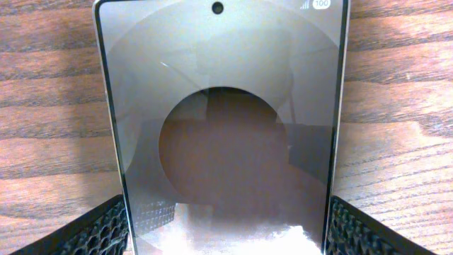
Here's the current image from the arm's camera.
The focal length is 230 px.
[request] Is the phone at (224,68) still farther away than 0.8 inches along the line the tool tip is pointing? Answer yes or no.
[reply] no
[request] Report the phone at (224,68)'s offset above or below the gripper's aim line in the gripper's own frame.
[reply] up by 2.2 inches
